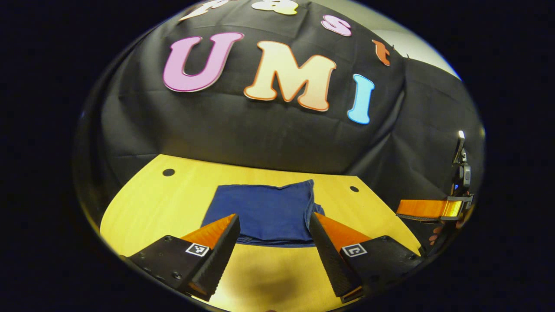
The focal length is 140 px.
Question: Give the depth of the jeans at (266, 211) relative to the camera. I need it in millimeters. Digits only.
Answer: 373

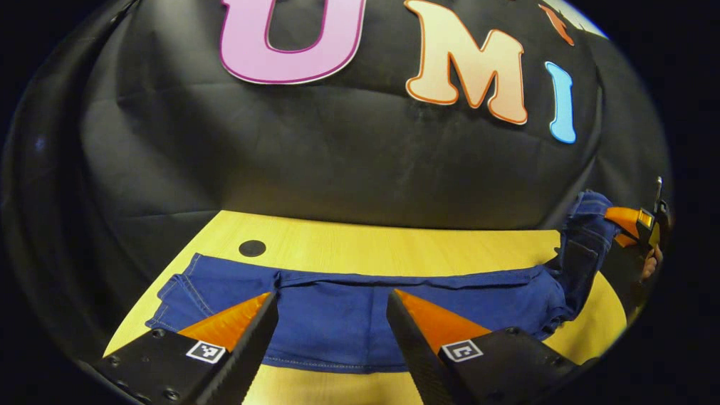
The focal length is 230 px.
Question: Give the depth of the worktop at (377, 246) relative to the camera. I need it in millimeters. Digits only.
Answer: 479

